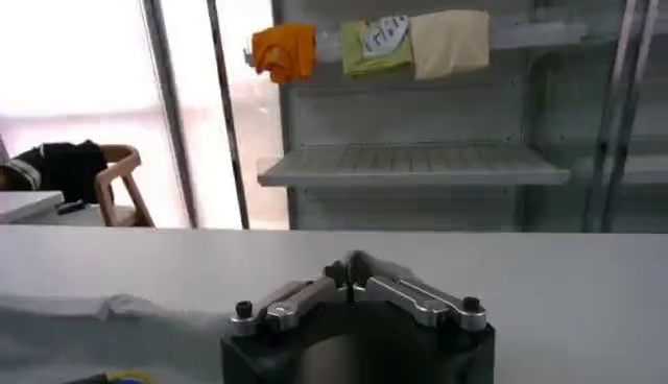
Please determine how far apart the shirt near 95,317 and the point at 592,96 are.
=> 108.2 centimetres.
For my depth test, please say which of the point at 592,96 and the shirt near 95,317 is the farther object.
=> The point at 592,96.
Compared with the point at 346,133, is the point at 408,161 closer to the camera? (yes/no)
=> Yes.
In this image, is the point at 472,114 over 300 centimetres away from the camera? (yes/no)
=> No.
